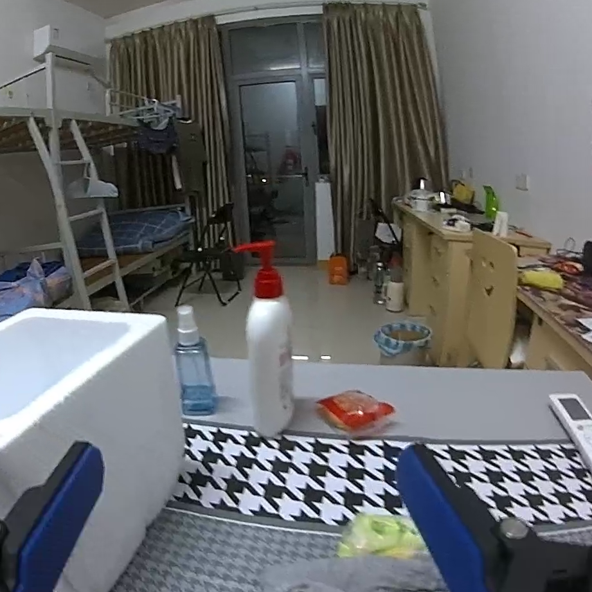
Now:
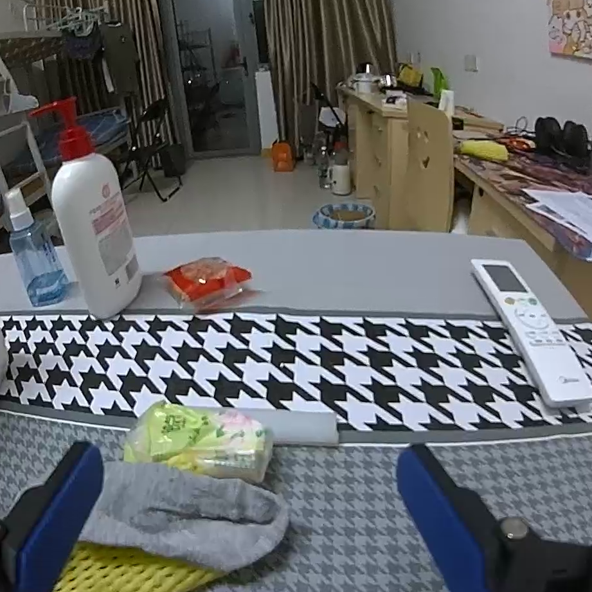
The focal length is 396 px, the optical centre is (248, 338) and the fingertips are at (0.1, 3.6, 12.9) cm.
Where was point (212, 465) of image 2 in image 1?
[414, 554]
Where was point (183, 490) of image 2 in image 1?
[400, 572]
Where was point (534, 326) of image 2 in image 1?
out of view
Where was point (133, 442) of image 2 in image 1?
[350, 542]
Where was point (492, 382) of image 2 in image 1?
[570, 489]
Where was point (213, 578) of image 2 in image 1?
out of view
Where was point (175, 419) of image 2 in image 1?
[378, 524]
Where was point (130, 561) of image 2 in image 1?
out of view
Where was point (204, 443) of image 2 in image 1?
[407, 539]
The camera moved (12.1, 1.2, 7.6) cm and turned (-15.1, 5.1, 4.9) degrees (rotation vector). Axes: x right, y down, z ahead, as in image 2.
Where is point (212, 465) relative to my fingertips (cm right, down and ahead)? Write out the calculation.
In image 1: (414, 554)
Lens distortion: too large to triangulate
Depth ~ 18.7 cm
Right of the camera ~ -1.8 cm
Down from the camera ~ 6.3 cm
Offset = (right, down, depth) - fingertips = (-1.8, 6.3, 18.7) - (0.1, 3.6, 12.9) = (-1.9, 2.7, 5.8) cm
Between the fingers? no
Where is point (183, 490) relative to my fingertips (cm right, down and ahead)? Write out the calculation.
In image 1: (400, 572)
Lens distortion: too large to triangulate
Depth ~ 17.6 cm
Right of the camera ~ -3.1 cm
Down from the camera ~ 7.2 cm
Offset = (right, down, depth) - fingertips = (-3.1, 7.2, 17.6) - (0.1, 3.6, 12.9) = (-3.2, 3.6, 4.7) cm
Between the fingers? no
